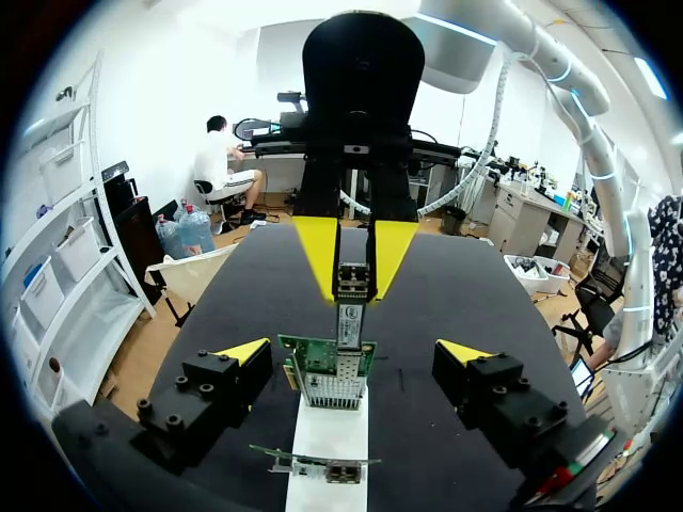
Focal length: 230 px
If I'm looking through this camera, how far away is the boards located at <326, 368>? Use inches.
6.2 in
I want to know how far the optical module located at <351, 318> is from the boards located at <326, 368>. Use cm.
6.0 cm
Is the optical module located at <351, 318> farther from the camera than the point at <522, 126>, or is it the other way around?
the point at <522, 126>
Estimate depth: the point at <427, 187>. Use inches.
94.2 in
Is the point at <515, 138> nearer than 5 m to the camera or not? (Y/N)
Y
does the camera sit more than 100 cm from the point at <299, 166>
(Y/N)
Y
